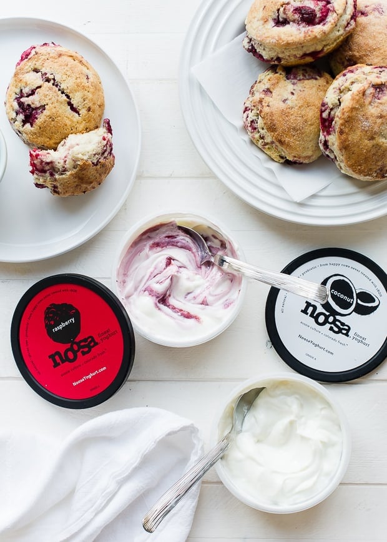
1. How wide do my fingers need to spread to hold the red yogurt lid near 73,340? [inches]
Just about 4.6 in.
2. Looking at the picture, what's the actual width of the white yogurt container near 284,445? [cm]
Approximately 11.5 cm.
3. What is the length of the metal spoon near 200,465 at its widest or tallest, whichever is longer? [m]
Best guess, 0.149 m.
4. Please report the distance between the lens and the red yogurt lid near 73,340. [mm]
Roughly 709 mm from the viewpoint.
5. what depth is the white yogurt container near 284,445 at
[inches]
That's 27.6 in.
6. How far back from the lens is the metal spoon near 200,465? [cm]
68.0 cm, roughly.
